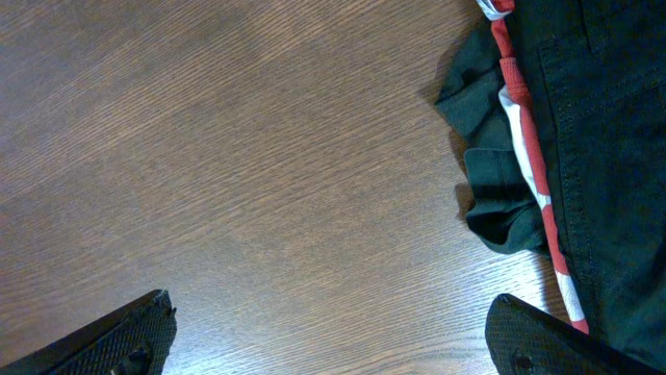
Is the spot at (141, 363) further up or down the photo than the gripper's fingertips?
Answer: Down.
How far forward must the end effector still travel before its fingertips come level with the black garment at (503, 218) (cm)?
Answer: 13.8 cm.
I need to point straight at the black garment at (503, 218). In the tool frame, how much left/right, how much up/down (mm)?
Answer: 122 mm to the right, 49 mm down.
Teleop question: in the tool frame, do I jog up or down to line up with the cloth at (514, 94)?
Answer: Up.
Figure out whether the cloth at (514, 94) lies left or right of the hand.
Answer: Right.
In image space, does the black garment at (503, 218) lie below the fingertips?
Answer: No.
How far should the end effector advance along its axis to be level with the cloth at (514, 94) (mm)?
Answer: 153 mm.
